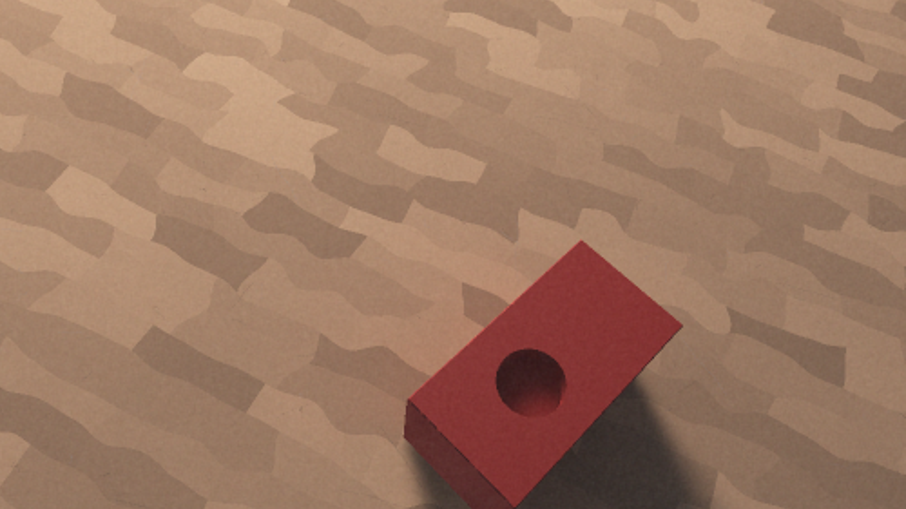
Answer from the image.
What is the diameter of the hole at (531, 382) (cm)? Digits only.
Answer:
2.6
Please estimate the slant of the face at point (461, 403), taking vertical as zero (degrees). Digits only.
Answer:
90
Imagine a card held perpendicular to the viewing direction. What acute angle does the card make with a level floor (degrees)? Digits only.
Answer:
30
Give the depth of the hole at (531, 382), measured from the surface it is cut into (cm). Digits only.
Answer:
0.9
